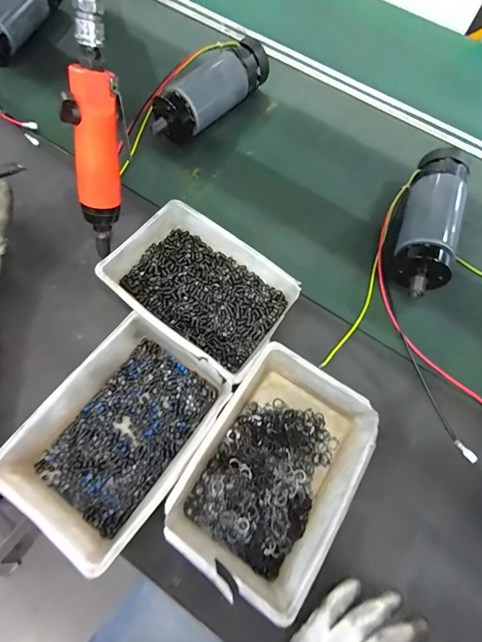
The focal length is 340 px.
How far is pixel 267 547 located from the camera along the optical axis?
1.096ft

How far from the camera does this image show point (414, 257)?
442 millimetres

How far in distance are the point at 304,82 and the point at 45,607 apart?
138.5cm

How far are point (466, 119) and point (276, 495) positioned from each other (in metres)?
1.477

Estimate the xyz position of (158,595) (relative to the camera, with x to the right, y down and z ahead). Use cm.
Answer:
(-10.6, 35.6, 44.4)

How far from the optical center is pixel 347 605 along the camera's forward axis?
1.025 ft

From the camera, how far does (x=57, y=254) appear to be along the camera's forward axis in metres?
0.459

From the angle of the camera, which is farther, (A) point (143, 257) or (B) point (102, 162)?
(A) point (143, 257)

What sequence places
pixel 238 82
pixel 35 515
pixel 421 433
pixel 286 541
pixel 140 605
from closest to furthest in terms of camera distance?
pixel 35 515, pixel 286 541, pixel 421 433, pixel 140 605, pixel 238 82

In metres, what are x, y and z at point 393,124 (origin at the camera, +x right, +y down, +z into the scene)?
(0.256, -0.332, 0.578)

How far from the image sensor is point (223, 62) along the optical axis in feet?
1.755

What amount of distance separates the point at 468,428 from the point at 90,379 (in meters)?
0.429

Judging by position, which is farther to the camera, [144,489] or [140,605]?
[140,605]

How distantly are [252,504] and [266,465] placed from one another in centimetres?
4.0

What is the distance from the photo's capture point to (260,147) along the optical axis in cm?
56.9

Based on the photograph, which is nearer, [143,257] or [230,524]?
[230,524]

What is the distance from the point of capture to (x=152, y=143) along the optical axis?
1.744 ft

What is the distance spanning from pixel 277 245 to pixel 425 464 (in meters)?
0.343

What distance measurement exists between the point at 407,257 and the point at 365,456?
0.261 metres

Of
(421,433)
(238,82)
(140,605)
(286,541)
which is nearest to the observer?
(286,541)

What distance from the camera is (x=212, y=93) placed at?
53.4cm

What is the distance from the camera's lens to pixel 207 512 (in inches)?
13.60

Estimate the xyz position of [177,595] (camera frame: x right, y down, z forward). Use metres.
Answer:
(-0.062, 0.266, 0.333)
